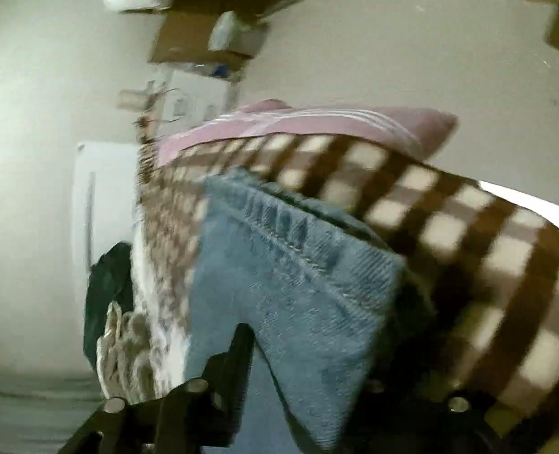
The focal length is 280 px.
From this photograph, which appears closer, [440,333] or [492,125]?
[440,333]

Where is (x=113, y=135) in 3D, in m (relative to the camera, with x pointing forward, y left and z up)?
(1.571, 1.142, 0.667)

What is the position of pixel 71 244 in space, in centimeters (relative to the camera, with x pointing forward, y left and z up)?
(153.2, 148.4, -7.4)

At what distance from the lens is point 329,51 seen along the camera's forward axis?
0.85 metres

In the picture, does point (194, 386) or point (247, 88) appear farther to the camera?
point (247, 88)

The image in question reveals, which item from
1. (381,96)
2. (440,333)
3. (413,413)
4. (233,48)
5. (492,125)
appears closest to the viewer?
(413,413)

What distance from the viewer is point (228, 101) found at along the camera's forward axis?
153.3 centimetres

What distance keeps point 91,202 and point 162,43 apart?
1.13 meters

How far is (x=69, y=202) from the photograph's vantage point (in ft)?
4.84

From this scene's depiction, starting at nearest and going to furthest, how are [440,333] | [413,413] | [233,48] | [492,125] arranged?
[413,413] < [440,333] < [492,125] < [233,48]

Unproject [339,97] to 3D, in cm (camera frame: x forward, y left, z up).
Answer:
(80.7, -19.1, 42.8)

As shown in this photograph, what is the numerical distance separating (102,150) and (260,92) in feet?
3.82

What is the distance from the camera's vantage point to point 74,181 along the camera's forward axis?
1.46 meters

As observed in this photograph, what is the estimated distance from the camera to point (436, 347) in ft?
0.25

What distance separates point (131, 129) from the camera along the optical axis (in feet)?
5.36

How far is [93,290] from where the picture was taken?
1408 millimetres

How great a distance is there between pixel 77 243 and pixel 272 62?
1.71 meters

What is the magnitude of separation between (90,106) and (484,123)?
208.0 cm

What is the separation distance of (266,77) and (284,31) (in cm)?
27.4

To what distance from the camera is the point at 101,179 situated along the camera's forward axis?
1.58 metres

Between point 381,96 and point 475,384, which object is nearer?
point 475,384

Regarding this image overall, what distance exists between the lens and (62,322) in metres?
1.54

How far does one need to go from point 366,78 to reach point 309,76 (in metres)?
0.29
